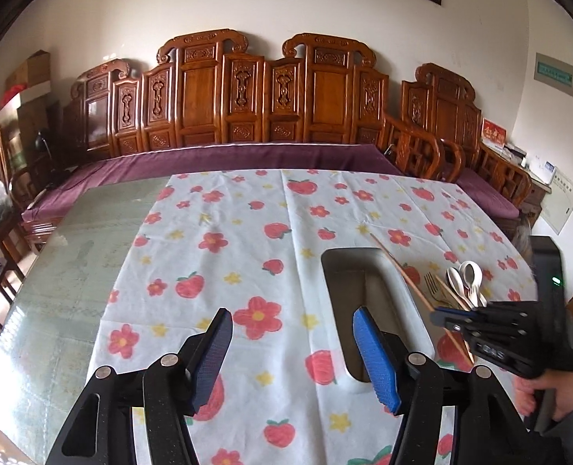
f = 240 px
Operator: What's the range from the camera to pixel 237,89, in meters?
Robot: about 1.120 meters
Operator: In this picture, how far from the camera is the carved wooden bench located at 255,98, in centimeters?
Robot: about 114.6 centimeters
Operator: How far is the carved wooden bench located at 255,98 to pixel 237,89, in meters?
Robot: about 0.110 meters
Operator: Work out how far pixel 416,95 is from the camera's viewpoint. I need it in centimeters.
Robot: about 116.2 centimeters
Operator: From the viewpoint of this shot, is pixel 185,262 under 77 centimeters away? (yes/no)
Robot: yes
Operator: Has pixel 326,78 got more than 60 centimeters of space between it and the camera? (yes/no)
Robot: yes
